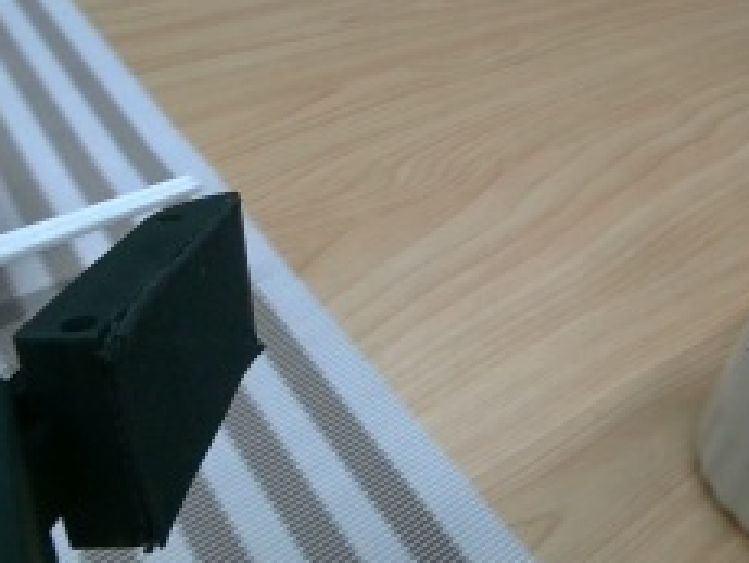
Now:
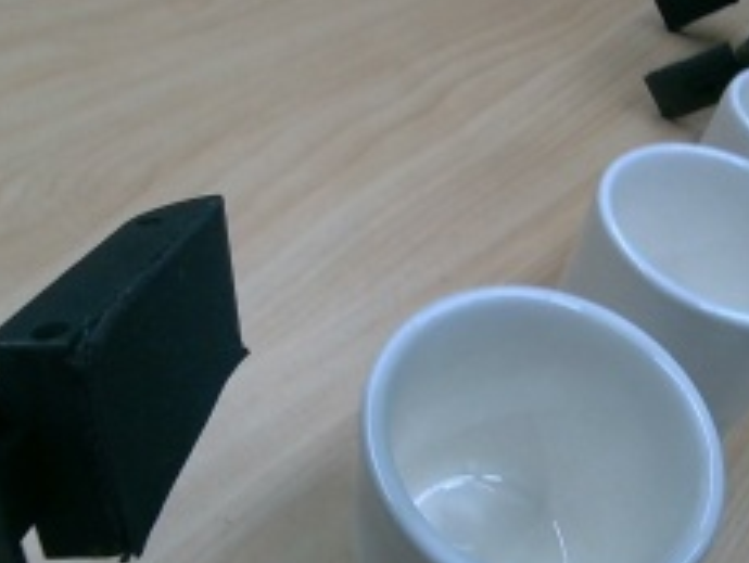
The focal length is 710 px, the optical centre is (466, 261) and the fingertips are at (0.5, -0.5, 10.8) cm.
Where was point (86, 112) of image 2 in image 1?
[442, 119]
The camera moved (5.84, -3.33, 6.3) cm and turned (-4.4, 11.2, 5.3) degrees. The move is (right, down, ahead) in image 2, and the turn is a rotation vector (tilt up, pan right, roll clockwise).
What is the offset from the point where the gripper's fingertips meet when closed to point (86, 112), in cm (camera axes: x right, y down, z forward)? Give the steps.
Same point in image 1: (442, 119)
Lens distortion: small
Without the rotation = (442, 119) rotated by (4.4, -11.2, -5.3) degrees = (282, 66)
Parallax in x = 282 - 86 = 196 px
Pixels from centre = 282 - 466 = -184 px
Depth = (focal length * move right - pixels from centre * move ahead) / parallax = (710 * 5.84 - (-184) * 6.3) / 196 = (4146.4 - (-1159.2)) / 196 = 5305.6 / 196 = 27.1 cm
Right of the camera = (x - centre x) * depth / focal length = (86 - 466) * 27.1 / 710 = -14.5 cm
Down from the camera = (y - centre y) * depth / focal length = (112 - 261) * 27.1 / 710 = -5.7 cm
Offset = (right, down, depth) - fingertips = (-14.5, -5.7, 27.1) - (0.5, -0.5, 10.8) = (-15.0, -5.2, 16.3) cm
Would closing now pinch that exact spot? no
